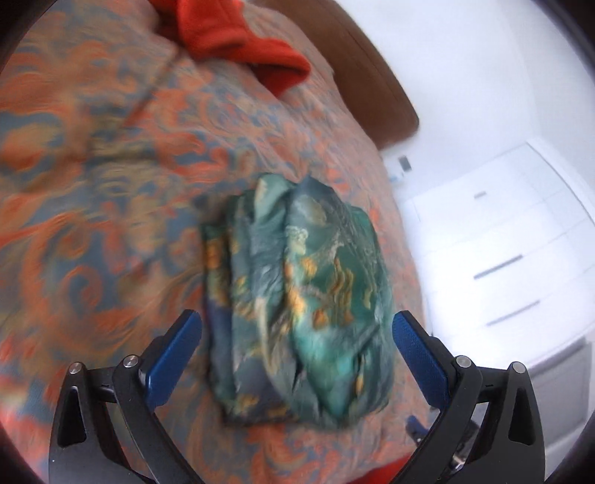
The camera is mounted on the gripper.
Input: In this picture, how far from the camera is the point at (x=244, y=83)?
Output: Roughly 0.372 metres.
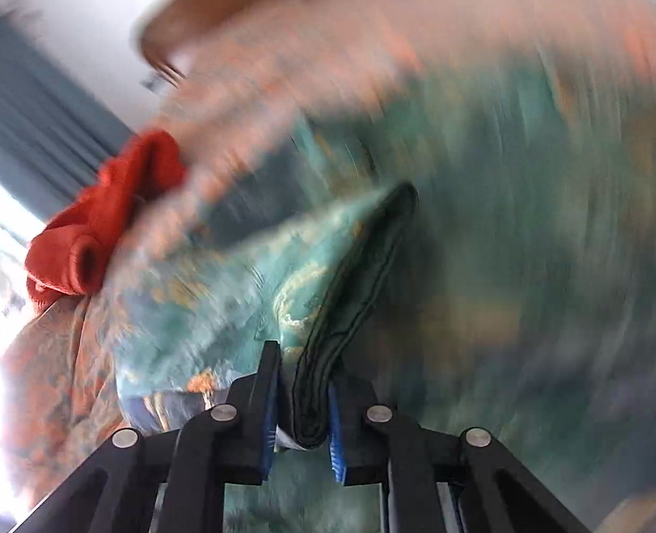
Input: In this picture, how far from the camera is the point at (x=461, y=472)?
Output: Roughly 0.065 metres.
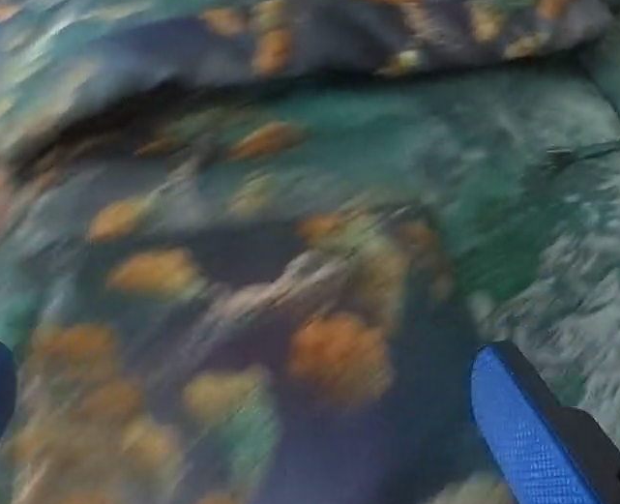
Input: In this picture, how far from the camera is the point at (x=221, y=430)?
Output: Roughly 0.143 metres.
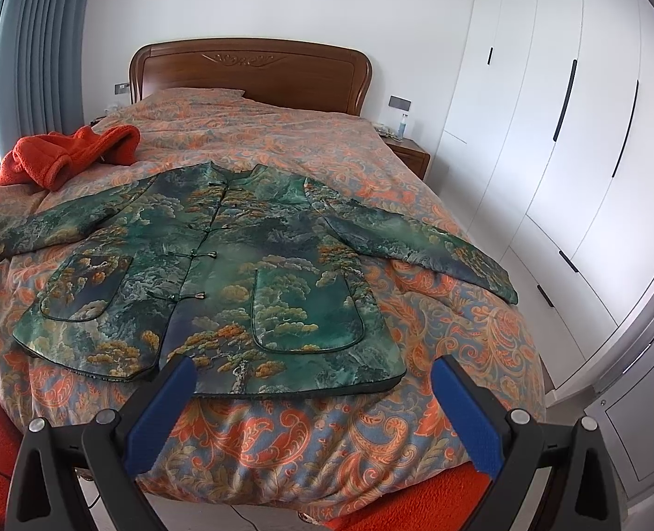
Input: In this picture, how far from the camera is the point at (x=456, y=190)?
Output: Roughly 1.782 metres.
